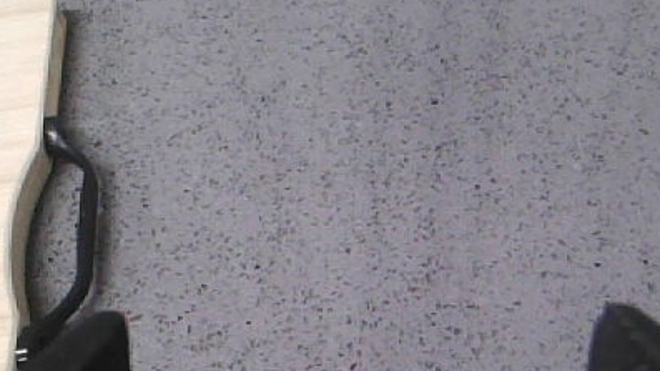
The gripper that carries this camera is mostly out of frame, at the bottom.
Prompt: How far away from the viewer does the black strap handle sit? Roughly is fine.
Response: About 28 cm from the camera.

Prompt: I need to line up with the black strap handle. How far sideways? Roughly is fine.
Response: Roughly 11 cm left for the black strap handle.

